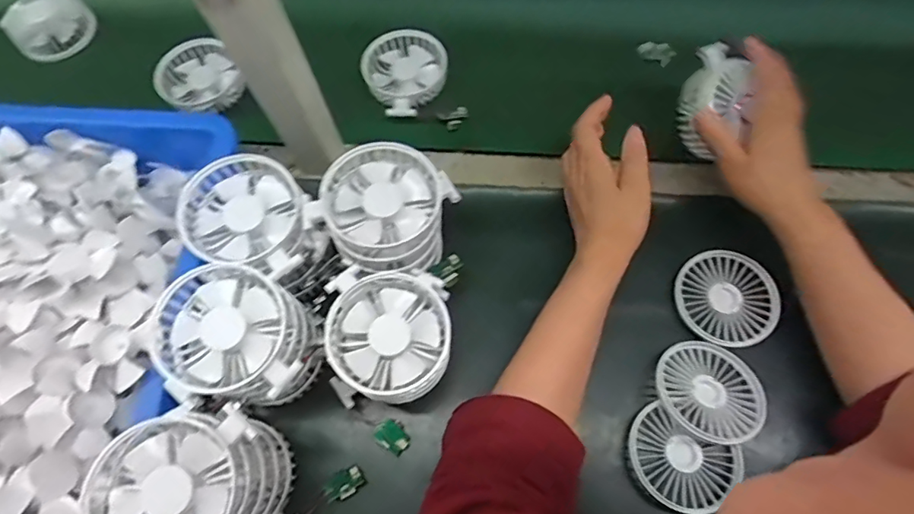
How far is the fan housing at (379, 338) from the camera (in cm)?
39.6
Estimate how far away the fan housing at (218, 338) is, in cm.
36.9
